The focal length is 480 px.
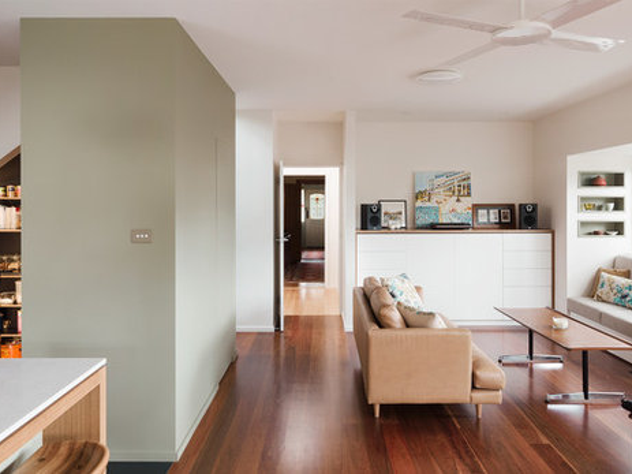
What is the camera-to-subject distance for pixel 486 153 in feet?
20.3

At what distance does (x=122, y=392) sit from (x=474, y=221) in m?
4.74

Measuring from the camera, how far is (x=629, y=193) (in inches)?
208

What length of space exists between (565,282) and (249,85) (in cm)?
406

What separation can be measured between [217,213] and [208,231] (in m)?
0.36

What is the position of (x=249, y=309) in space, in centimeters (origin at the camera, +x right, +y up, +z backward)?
(-78, -85, -574)

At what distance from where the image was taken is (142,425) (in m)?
2.85

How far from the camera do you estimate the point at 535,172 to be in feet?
20.0

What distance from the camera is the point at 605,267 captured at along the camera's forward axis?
210 inches

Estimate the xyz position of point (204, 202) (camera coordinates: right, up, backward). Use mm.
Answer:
(-783, 241, -3468)

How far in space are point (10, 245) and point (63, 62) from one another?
96.0 inches

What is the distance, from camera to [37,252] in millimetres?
2860

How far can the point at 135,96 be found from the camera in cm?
280

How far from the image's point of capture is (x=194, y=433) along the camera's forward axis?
3158 mm

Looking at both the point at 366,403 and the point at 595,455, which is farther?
the point at 366,403

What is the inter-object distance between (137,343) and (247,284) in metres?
2.89

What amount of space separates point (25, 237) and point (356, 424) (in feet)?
7.62

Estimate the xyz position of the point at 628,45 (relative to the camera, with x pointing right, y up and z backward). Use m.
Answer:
(2.16, 1.32, -3.21)

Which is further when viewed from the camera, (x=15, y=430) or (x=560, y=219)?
(x=560, y=219)

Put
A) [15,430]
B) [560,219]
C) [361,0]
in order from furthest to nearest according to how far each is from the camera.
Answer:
1. [560,219]
2. [361,0]
3. [15,430]

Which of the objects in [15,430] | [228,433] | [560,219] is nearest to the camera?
[15,430]

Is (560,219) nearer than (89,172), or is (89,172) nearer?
(89,172)

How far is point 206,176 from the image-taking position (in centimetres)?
355
